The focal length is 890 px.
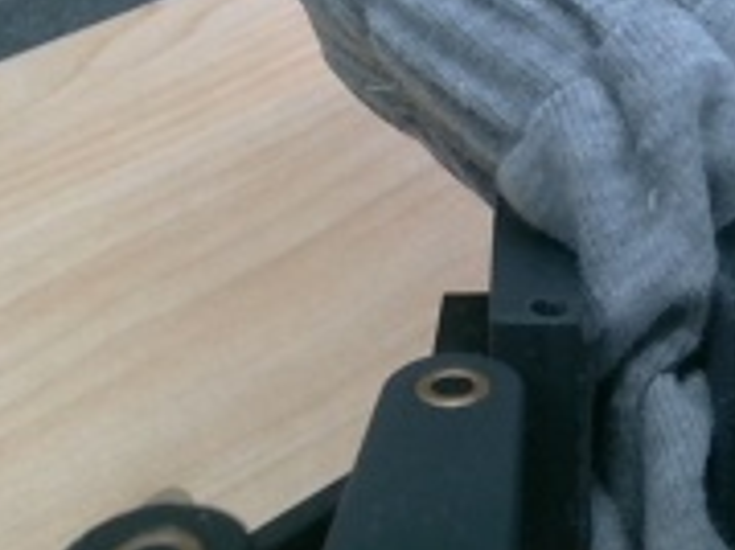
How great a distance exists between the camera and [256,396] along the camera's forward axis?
228mm

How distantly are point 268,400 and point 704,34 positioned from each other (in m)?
0.165

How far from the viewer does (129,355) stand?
0.240 metres

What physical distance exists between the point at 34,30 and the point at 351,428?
119.3 cm

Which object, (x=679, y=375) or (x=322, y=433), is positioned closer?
(x=679, y=375)

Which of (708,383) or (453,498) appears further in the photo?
(708,383)

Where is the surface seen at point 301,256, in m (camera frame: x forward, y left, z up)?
(0.250, 0.017, 0.005)

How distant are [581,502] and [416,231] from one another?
17.1 cm

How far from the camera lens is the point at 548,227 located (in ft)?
0.292

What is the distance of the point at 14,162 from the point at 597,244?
240 millimetres

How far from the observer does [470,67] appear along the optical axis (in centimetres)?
9.0

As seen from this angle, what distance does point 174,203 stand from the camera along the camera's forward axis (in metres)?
0.267

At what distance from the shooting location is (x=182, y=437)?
22.5cm

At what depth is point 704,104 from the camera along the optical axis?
0.263 feet

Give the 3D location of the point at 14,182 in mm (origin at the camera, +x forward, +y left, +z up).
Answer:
(280, 101, 28)

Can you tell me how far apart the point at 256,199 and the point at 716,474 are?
199 mm

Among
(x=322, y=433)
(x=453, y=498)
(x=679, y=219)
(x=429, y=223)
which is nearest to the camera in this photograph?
(x=453, y=498)

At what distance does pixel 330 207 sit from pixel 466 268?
0.146ft

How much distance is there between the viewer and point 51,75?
0.305 m

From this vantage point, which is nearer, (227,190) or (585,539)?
(585,539)

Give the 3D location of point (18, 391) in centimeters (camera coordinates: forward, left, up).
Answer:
(23.9, 8.3, -2.8)

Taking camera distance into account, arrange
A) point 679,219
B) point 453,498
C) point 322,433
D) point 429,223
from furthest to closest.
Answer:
1. point 429,223
2. point 322,433
3. point 679,219
4. point 453,498

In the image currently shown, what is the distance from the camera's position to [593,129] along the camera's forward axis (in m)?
0.082
